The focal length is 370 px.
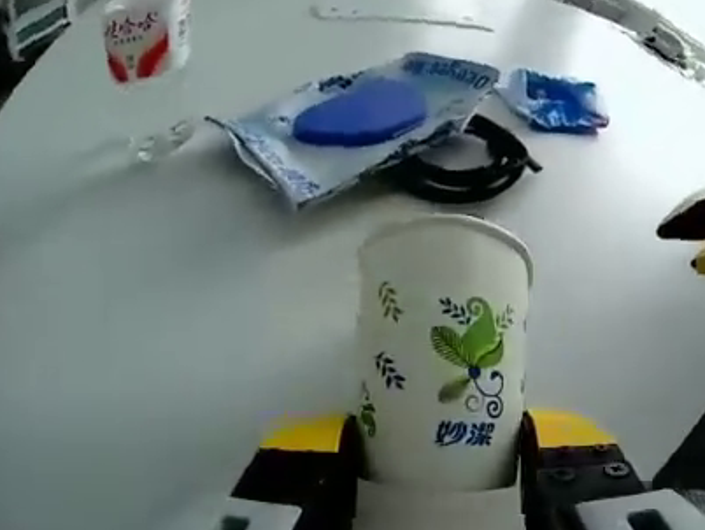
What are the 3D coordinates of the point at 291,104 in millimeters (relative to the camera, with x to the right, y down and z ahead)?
(-50, -119, 260)

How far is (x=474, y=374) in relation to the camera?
0.301 feet

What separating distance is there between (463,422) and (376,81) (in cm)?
27.7

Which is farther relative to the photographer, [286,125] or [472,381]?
[286,125]

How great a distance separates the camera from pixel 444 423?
0.290ft

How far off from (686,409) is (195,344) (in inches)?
10.86

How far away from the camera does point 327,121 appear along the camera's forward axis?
0.236 meters

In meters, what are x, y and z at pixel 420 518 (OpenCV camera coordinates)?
(0.021, 0.102, 0.122)

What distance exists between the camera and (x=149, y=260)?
181 millimetres

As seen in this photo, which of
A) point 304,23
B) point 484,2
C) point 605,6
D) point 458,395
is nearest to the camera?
point 458,395

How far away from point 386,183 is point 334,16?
0.334 m

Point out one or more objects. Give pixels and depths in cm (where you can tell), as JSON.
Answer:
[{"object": "blue packet", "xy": [555, 99], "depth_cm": 32.4}, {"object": "round white table", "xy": [128, 292], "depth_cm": 16.9}, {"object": "blue flat package", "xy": [363, 114], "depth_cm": 24.2}, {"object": "thin white strip", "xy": [393, 18], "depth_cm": 43.5}, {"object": "water bottle", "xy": [144, 20]}, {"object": "black cable coil", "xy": [472, 162]}]

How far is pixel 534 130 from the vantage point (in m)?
0.294

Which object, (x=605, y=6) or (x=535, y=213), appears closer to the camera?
(x=535, y=213)

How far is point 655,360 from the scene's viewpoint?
0.164 meters

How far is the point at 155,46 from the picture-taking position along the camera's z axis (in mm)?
161

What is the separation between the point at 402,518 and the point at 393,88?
284mm

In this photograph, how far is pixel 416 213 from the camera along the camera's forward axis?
216mm
